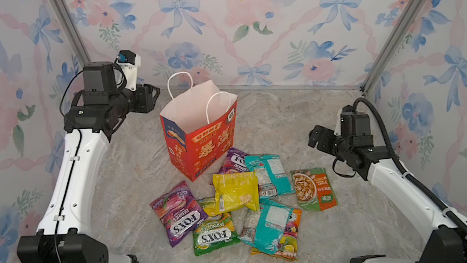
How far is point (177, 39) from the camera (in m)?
1.081
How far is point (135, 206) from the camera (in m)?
0.900
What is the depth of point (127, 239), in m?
0.836
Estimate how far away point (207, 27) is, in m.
1.052
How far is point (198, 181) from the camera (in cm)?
95.2
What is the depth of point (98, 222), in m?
0.870
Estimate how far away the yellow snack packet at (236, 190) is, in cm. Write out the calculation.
Actual span ≈ 10.8 cm
Edges: (235, 172), (237, 207)
Span in pixels = √((237 - 235)² + (207 - 172)²) = 35 px
Focal length ≈ 280 px
Depth = focal length · actual span / span in pixels = 280 · 10.8 / 35 = 86.4 cm
